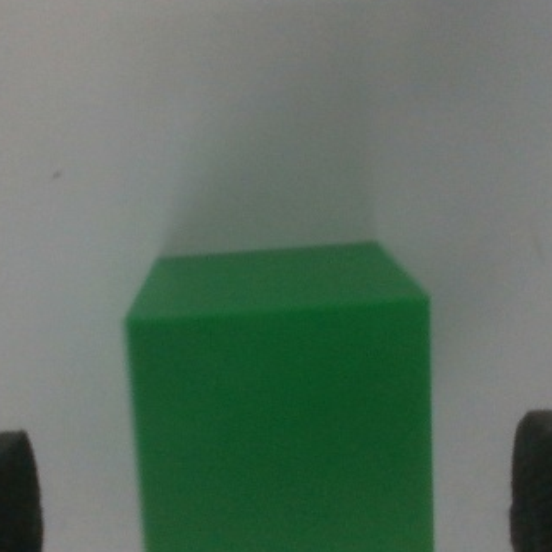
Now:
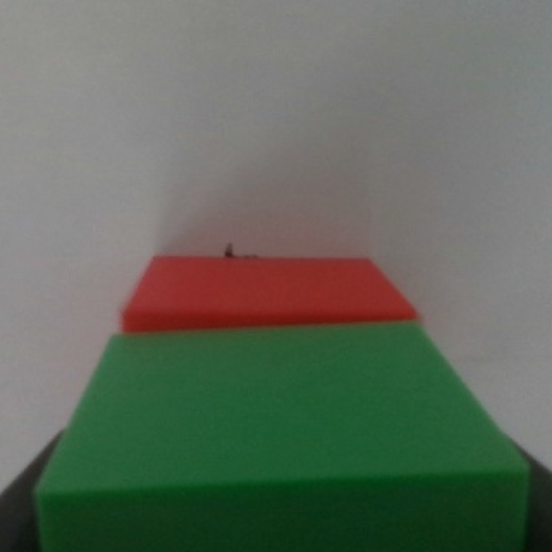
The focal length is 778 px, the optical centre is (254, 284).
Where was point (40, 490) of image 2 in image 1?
on the gripper
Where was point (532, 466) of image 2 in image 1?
on the gripper
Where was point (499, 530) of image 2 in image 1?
on the gripper
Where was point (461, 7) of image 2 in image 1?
out of view
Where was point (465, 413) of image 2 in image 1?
on the gripper
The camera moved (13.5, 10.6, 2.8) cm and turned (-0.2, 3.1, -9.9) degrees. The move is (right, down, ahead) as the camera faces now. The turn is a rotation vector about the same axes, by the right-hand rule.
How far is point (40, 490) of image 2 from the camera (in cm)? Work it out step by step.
Same point in image 1: it moves with the camera, so can't triangulate
Estimated depth ~ 8.7 cm
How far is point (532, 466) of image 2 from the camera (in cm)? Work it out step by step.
Same point in image 1: it moves with the camera, so can't triangulate
Estimated depth ~ 9.9 cm
